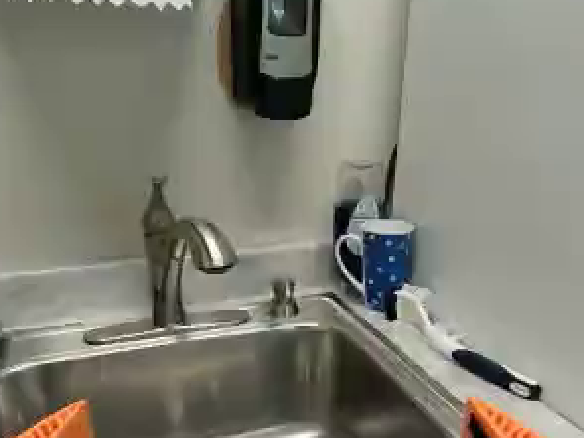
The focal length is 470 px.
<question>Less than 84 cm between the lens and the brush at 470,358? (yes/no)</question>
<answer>Yes</answer>
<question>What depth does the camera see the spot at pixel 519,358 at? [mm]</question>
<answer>597 mm from the camera.</answer>
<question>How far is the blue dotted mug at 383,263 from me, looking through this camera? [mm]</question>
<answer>782 mm or so.</answer>
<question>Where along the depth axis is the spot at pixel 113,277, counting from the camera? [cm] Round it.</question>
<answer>Roughly 78 cm from the viewpoint.</answer>
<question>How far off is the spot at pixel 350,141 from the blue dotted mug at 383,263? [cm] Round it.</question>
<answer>Just about 23 cm.</answer>
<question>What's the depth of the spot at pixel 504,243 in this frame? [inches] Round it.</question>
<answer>It's roughly 25 in from the lens.</answer>
